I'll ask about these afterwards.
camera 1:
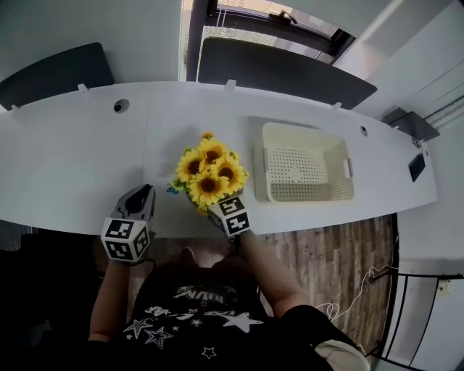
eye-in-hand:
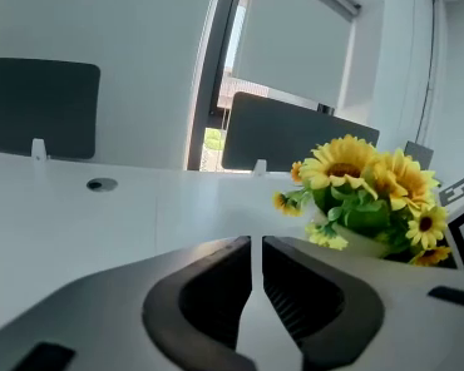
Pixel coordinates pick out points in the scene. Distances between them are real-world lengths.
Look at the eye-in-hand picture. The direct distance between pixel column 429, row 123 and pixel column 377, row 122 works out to 97.7 cm.
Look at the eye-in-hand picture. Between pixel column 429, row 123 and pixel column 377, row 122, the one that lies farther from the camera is pixel column 429, row 123.
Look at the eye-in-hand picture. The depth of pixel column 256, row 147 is 56.4 cm.
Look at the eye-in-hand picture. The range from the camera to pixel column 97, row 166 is 45.1 cm.
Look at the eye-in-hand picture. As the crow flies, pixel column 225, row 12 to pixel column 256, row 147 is 60.2 cm.
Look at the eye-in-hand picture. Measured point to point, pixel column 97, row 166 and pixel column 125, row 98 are 24.8 cm apart.
